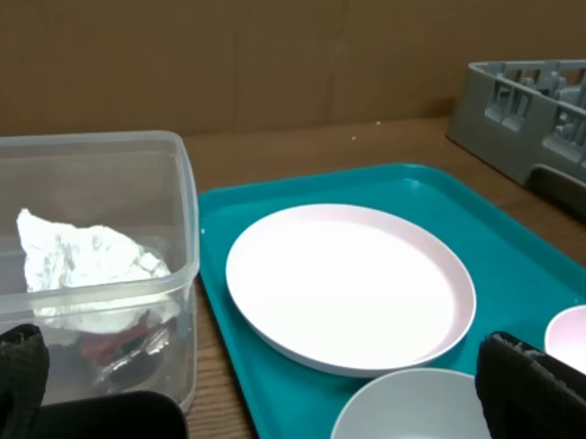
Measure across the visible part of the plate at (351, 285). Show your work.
Actual span ≈ 18.2 cm
Opposite edges: (226, 262), (472, 318)
Span in pixels = √((472 - 226)² + (318 - 262)²) = 252 px
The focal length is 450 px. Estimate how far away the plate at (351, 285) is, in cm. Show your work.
Depth = focal length · actual span / span in pixels = 450 · 18.2 / 252 = 32.5 cm
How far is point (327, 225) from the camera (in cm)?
41.8
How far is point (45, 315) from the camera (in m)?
0.20
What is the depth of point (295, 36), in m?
0.59
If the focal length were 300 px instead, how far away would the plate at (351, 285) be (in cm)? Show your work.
Depth = focal length · actual span / span in pixels = 300 · 18.2 / 252 = 21.7 cm
